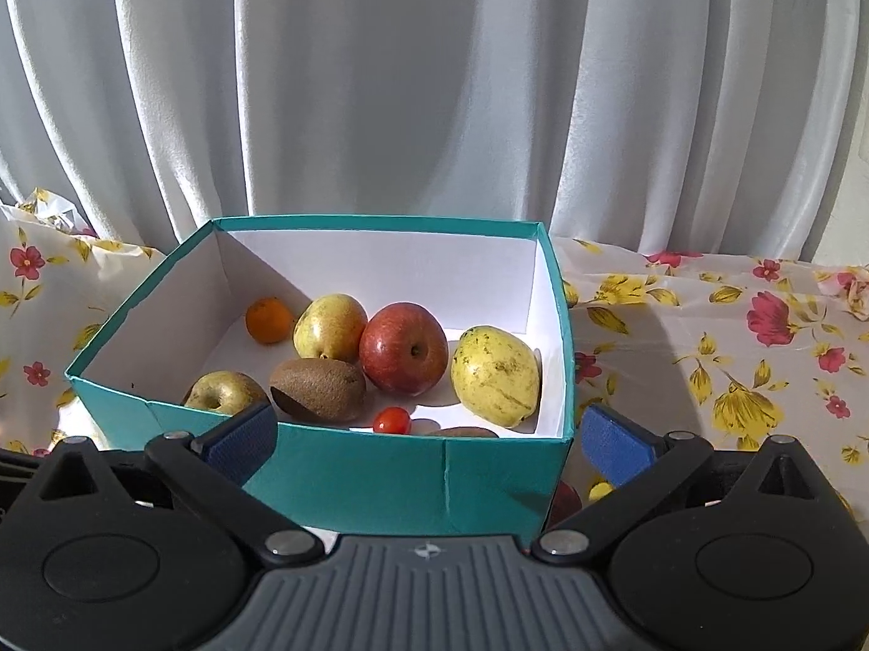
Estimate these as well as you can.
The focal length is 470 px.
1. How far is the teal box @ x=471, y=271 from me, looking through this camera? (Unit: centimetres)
about 38 centimetres
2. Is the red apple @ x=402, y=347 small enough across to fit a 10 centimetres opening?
yes
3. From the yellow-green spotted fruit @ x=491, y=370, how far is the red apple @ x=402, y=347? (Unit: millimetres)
about 65 millimetres
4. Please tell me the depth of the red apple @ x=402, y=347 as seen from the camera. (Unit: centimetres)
about 32 centimetres
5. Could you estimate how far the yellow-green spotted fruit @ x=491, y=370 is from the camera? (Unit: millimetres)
about 301 millimetres
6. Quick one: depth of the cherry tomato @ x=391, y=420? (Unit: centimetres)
about 31 centimetres
